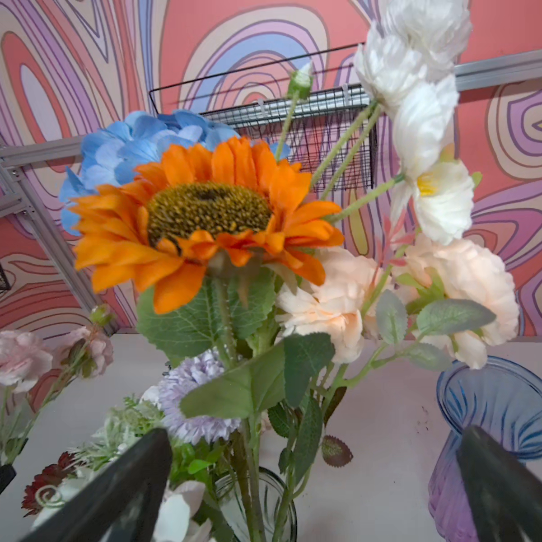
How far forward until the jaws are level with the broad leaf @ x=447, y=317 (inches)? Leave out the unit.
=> 2.8
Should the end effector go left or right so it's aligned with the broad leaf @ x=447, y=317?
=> right
